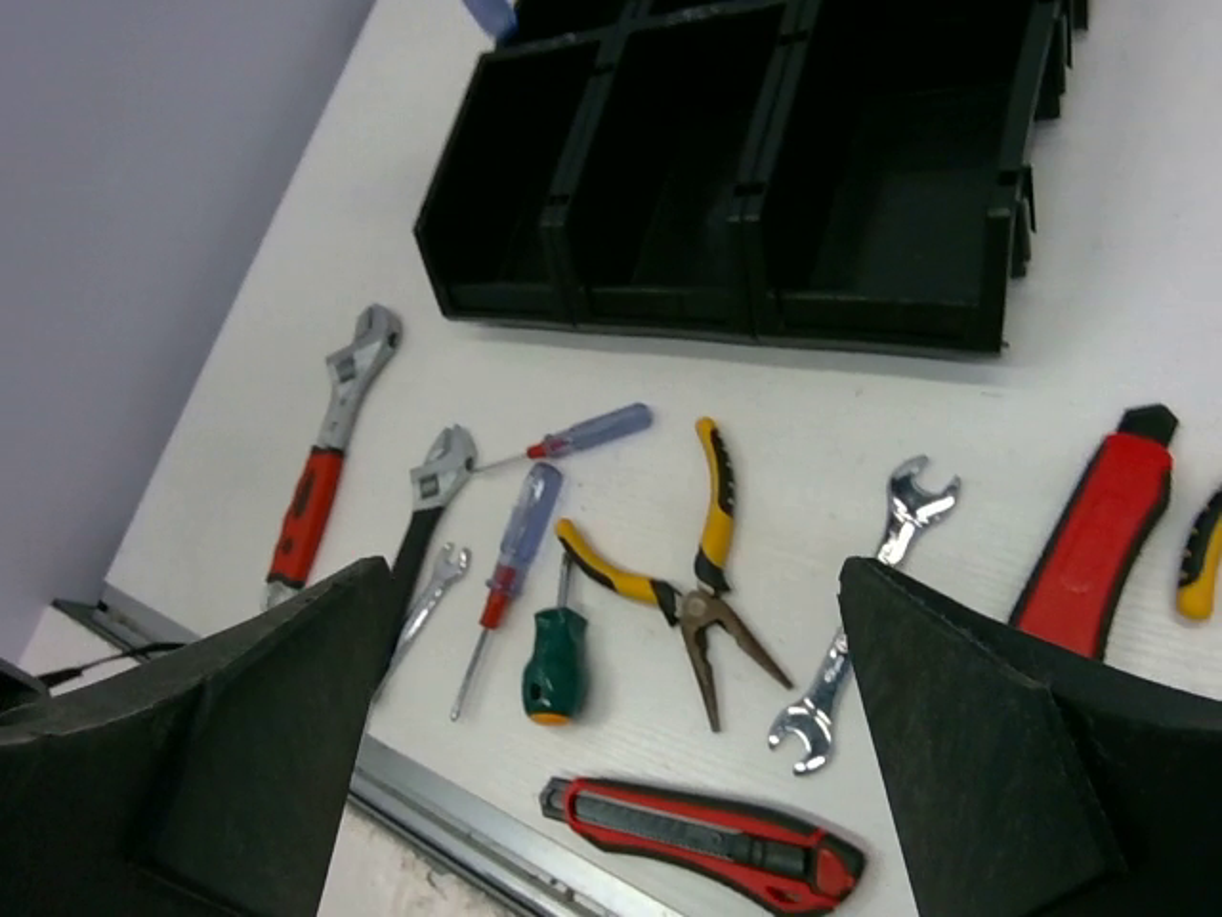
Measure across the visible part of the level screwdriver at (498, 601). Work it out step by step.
True size ≈ 15.9 cm
Endpoints: (455, 718), (550, 464)
Size in the image = √((550 − 455)² + (718 − 464)²) = 271 px
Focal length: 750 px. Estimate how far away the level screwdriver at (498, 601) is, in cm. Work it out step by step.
Distance from the camera = focal length × true size / size in the image = 750 × 15.9 / 271 = 44.0 cm
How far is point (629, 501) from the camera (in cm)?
43.3
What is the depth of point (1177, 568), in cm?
29.5
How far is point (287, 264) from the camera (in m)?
0.71
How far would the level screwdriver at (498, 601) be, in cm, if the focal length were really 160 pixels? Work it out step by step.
Distance from the camera = focal length × true size / size in the image = 160 × 15.9 / 271 = 9.4 cm
